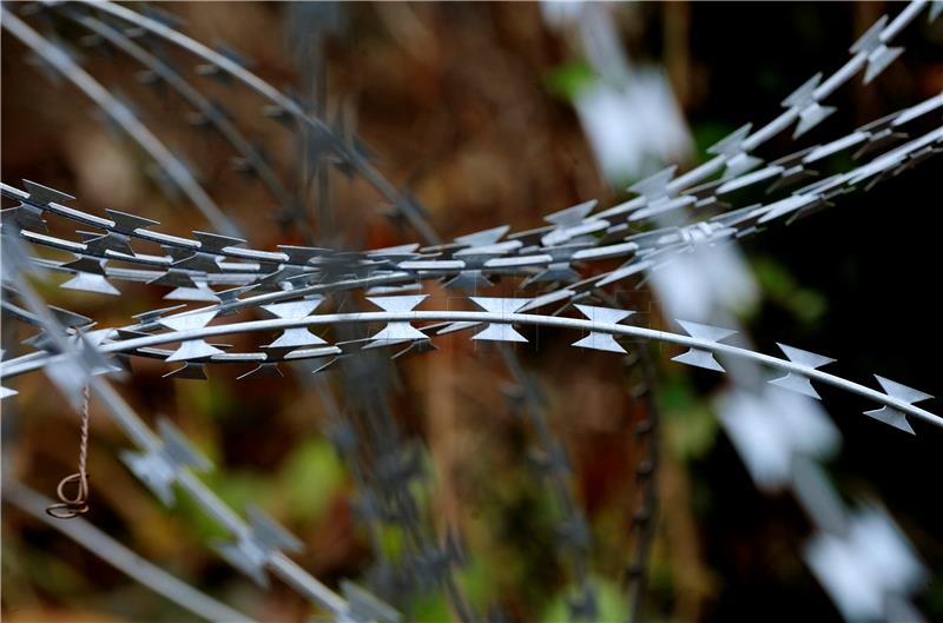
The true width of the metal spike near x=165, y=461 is 0.7 inches.
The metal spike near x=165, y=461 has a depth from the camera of 16.3 inches.
